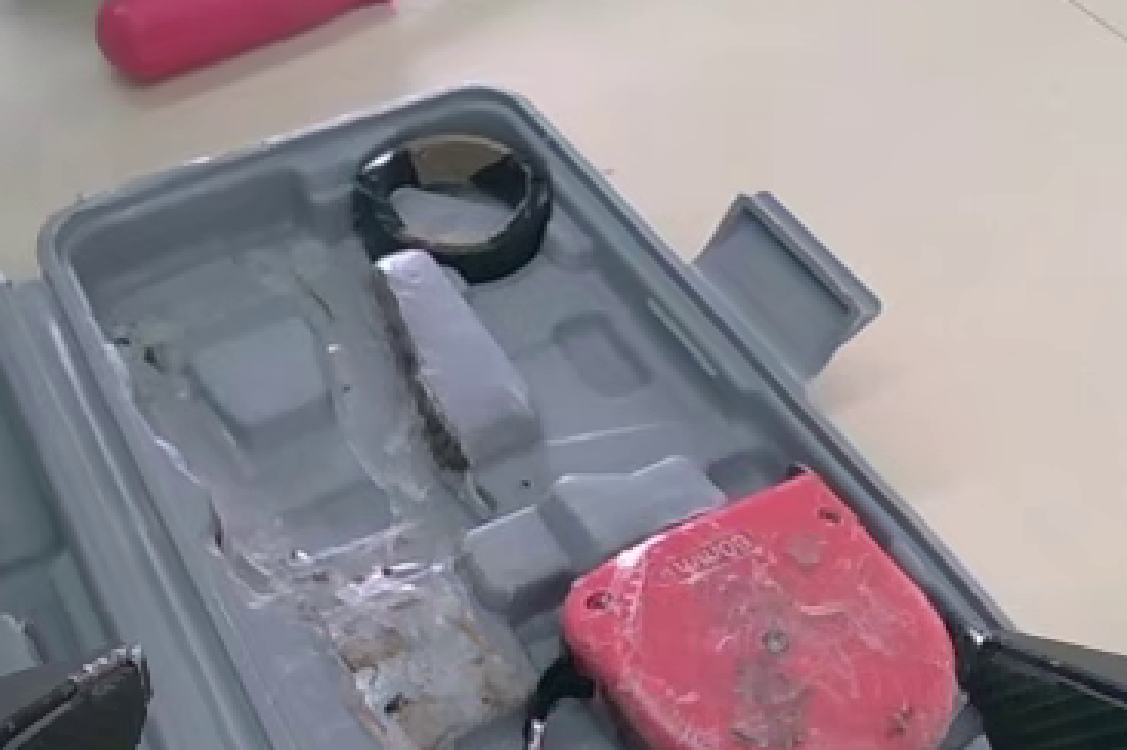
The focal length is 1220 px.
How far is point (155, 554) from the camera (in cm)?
21.6
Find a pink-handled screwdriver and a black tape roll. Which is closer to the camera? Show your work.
Pink-handled screwdriver: pixel (179, 23), depth ≈ 32.4 cm
Black tape roll: pixel (452, 161), depth ≈ 28.9 cm
Compare the depths: 28.9 < 32.4
Closer to the camera: black tape roll
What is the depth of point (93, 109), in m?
0.33
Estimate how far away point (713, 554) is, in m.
0.21
